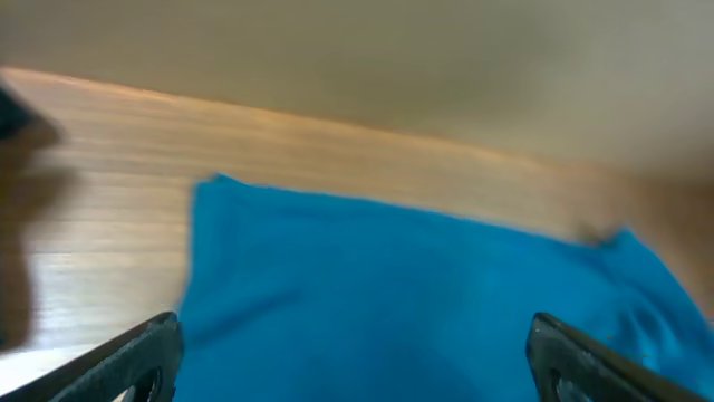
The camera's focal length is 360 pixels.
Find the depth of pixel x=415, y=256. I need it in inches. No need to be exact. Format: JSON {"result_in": 14}
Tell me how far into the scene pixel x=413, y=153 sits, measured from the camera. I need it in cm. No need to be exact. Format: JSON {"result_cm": 44}
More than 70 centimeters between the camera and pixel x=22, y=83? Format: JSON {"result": false}
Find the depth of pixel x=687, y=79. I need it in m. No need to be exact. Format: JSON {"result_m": 0.40}
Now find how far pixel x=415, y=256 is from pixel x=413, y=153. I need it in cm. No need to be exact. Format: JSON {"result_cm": 14}
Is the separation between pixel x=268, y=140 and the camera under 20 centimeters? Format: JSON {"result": false}
